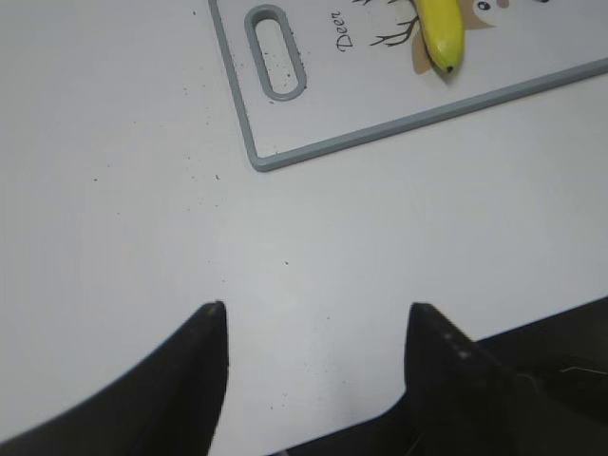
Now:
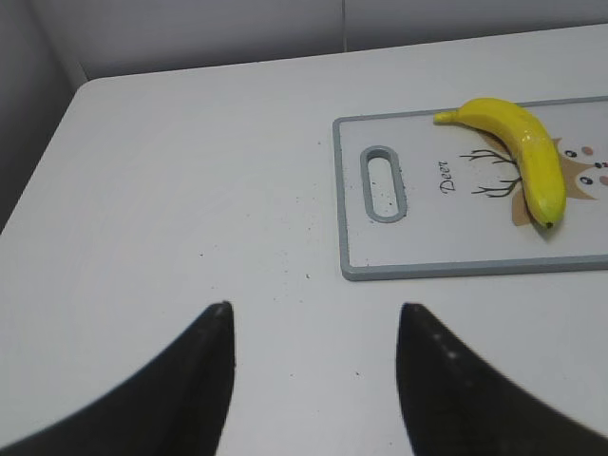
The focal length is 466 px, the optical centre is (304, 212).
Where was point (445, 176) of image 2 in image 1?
[340, 30]
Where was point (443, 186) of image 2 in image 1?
[339, 43]
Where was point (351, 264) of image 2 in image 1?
[260, 155]
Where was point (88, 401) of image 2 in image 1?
[24, 359]
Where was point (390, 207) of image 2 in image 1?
[289, 79]
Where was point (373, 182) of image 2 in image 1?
[265, 52]
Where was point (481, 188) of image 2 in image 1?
[379, 37]
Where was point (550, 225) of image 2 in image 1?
[450, 69]
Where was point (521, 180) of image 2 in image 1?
[418, 19]
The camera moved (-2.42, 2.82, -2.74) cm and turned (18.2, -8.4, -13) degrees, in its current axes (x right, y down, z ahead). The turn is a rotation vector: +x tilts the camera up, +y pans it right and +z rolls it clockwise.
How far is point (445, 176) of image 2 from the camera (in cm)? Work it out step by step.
Match in image 1: (340, 30)
Lens distortion: small
With the camera's turn undone = (340, 30) rotated by (-18.2, 8.4, 13) degrees = (428, 203)
Parallax in y = 203 - 176 = 27 px
Pixels from centre = 203 - 212 = -9 px
Depth = (focal length × move down - pixels from centre × move ahead) / parallax = (466 × 2.82 - (-9) × (-2.74)) / 27 = (1314.12 - 24.66) / 27 = 1289.46 / 27 = 47.8 cm
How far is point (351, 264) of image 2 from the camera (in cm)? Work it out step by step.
Match in image 1: (260, 155)
Lens distortion: small
With the camera's turn undone = (260, 155) rotated by (-18.2, 8.4, 13) degrees = (325, 303)
Parallax in y = 303 - 264 = 39 px
Pixels from centre = 303 - 212 = 91 px
Depth = (focal length × move down - pixels from centre × move ahead) / parallax = (466 × 2.82 - 91 × (-2.74)) / 39 = (1314.12 - (-249.34)) / 39 = 1563.46 / 39 = 40.1 cm
